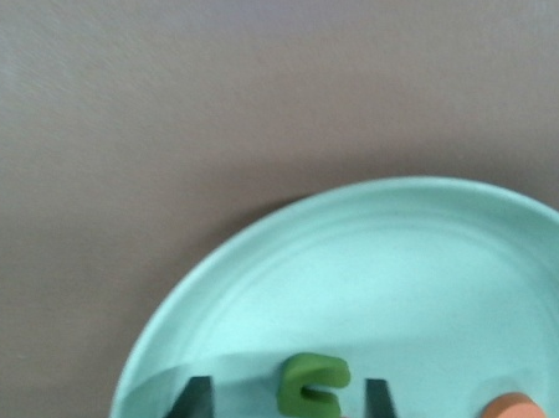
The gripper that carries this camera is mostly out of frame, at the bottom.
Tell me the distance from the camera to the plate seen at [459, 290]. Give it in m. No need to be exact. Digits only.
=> 0.18
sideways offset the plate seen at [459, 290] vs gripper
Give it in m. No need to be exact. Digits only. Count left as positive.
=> -0.06
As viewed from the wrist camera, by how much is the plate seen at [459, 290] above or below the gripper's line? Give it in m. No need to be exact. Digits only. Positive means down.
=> -0.03
